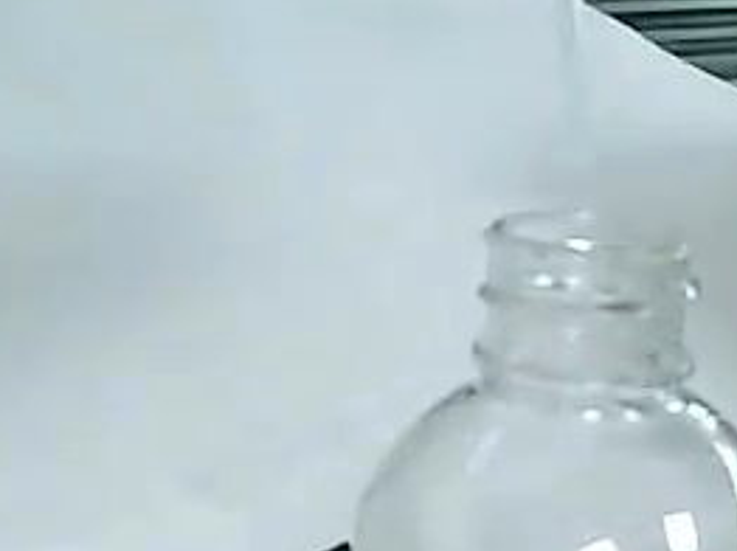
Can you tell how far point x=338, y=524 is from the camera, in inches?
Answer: 12.5 inches.
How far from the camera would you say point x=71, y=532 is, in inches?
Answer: 11.9 inches.
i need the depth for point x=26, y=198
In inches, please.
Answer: 16.6 inches.
